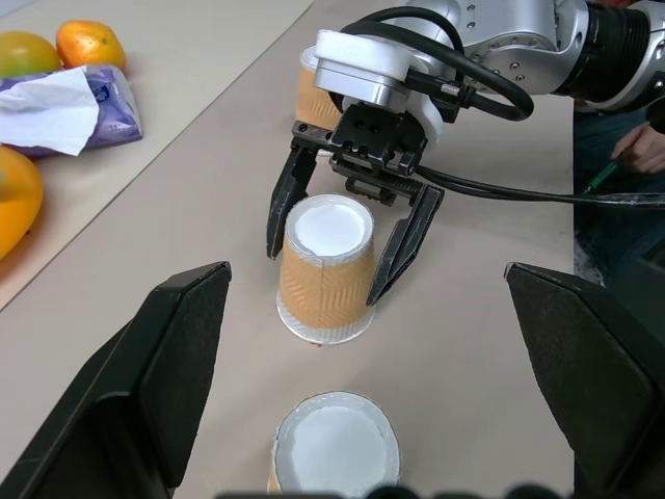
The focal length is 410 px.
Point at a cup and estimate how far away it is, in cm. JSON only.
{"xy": [326, 274], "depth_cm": 23.5}
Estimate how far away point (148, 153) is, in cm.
40.1
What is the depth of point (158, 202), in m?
0.358
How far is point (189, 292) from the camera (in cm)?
7.8
